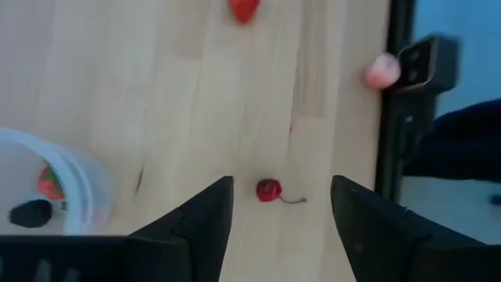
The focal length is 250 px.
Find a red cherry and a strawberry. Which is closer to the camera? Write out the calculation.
Red cherry: pixel (268, 190), depth ~ 23.6 cm
Strawberry: pixel (50, 182), depth ~ 19.8 cm
Comparison: 19.8 < 23.6
Closer to the camera: strawberry
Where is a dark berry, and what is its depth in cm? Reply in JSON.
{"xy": [31, 213], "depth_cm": 20.7}
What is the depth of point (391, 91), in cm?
26.4
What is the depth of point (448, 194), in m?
1.20
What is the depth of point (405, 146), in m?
0.27
